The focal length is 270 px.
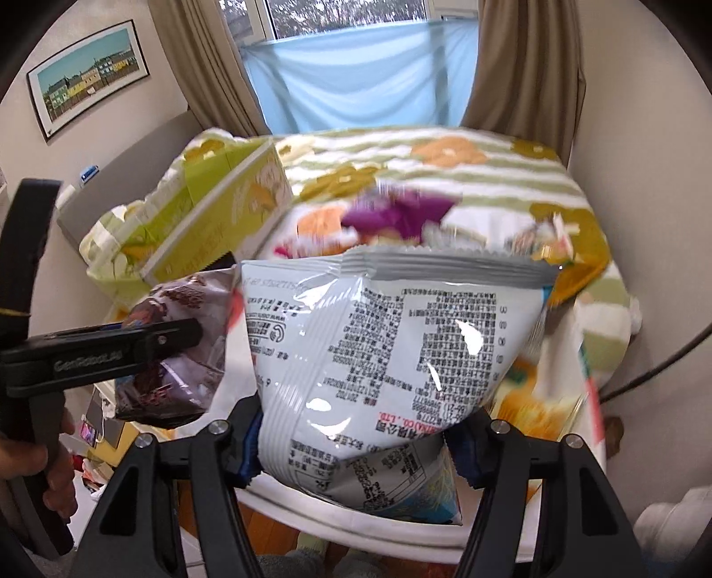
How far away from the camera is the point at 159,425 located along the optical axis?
12.3 centimetres

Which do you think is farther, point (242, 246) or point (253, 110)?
point (253, 110)

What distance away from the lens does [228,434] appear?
7.1cm

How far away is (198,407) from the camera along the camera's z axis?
0.129 metres

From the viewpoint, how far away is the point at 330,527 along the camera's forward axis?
0.154 meters

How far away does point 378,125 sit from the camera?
4.351ft

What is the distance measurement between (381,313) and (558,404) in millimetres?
161

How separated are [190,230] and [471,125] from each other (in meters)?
1.338

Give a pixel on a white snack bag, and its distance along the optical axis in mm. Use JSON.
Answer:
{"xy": [392, 356], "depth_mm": 74}

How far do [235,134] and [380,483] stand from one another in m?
1.858

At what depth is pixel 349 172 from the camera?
875 millimetres

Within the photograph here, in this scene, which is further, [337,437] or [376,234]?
[376,234]

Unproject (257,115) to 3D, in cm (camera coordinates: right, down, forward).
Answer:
(-60.5, -114.1, 130.3)

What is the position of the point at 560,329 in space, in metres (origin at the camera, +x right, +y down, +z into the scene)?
(0.193, 0.025, 0.207)

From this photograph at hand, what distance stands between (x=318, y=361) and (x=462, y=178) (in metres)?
0.862

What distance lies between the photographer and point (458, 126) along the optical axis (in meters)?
1.125

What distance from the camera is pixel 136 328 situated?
10.2cm

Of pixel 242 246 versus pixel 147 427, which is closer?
pixel 147 427
